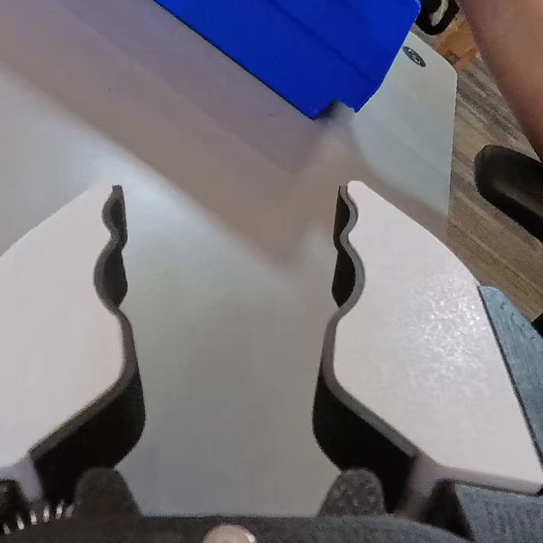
Q: Compared with the spot at pixel (285, 376), is the spot at pixel (241, 133) farther from the camera?
A: Yep.
Q: Estimate how far from the lens the spot at pixel (501, 224) is. Report lengths in inches.
A: 91.0
Q: In terms of depth, which comes first from the camera: the spot at pixel (213, 364) or the spot at pixel (30, 410)?
A: spot at pixel (30, 410)
Q: Need depth of the spot at pixel (448, 271) from the camera. Report lengths in inches.
A: 3.8
Q: What's the z-distance of the spot at pixel (262, 343) from the camera (inches)?
A: 8.4
Q: Say how far the spot at pixel (262, 343) is from the spot at pixel (448, 271). Report lengths in inches.
A: 5.0
Q: So how far is the spot at pixel (241, 133) from the spot at pixel (213, 364) (inches)?
A: 5.9
